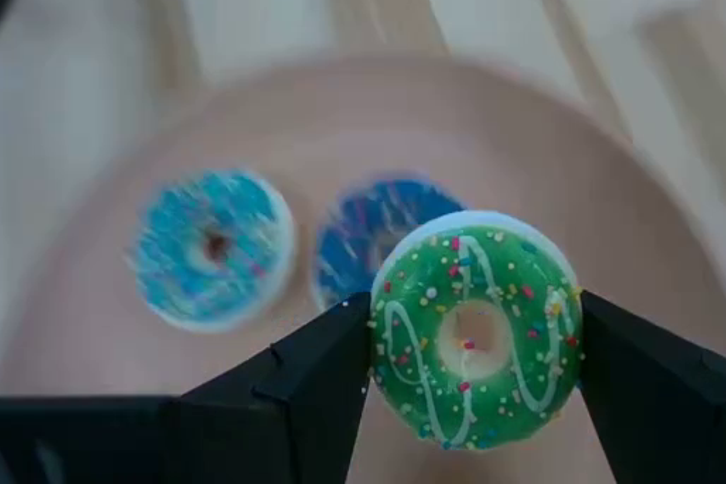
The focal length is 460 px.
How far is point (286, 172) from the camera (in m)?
0.132
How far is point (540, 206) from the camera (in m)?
0.119
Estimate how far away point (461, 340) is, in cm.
9.2
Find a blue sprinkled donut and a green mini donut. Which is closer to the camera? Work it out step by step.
Blue sprinkled donut: at (213, 246), depth ~ 12.1 cm
Green mini donut: at (478, 277), depth ~ 8.8 cm
Depths: 8.8 < 12.1
Answer: green mini donut
